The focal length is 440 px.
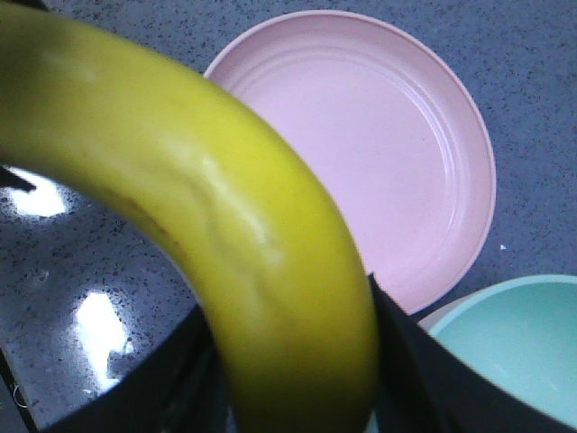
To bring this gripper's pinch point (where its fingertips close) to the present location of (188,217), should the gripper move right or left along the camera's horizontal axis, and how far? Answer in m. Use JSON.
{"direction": "left", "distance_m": 0.023}

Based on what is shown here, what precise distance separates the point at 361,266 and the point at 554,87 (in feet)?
1.126

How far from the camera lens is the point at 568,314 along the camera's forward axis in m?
0.227

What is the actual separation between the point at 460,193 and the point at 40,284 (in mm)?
259

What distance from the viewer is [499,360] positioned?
266 millimetres

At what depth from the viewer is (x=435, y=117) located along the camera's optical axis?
1.012 feet

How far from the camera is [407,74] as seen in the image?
30.8 cm

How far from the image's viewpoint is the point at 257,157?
0.093 metres

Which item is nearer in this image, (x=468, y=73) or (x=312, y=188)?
(x=312, y=188)

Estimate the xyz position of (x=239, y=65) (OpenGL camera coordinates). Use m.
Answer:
(-0.029, 0.087, -0.277)

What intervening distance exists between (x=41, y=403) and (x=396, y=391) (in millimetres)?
216

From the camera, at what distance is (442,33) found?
342 mm

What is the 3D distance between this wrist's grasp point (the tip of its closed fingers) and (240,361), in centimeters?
3.0

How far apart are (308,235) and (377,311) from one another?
0.086 feet

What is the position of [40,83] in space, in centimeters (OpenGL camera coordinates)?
(-5.1, 2.6, -9.3)

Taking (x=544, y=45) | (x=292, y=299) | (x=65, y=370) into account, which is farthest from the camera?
(x=544, y=45)

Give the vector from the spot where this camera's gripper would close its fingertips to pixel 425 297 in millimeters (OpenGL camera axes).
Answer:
(80, -22, -146)

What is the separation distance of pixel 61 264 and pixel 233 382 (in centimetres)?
18.8

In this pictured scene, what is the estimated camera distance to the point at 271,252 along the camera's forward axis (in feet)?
0.285

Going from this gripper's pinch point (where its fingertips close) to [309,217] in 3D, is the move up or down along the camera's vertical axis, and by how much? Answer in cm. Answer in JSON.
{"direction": "up", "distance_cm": 3.0}

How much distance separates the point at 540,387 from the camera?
267mm

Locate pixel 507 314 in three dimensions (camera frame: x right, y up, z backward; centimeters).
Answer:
(11.6, -5.7, -23.5)

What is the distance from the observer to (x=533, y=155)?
33.7cm

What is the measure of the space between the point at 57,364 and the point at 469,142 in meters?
0.281

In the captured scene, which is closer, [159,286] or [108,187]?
[108,187]

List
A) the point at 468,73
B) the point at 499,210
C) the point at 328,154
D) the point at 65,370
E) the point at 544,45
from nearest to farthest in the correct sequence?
the point at 65,370
the point at 328,154
the point at 499,210
the point at 468,73
the point at 544,45

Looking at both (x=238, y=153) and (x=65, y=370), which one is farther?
(x=65, y=370)
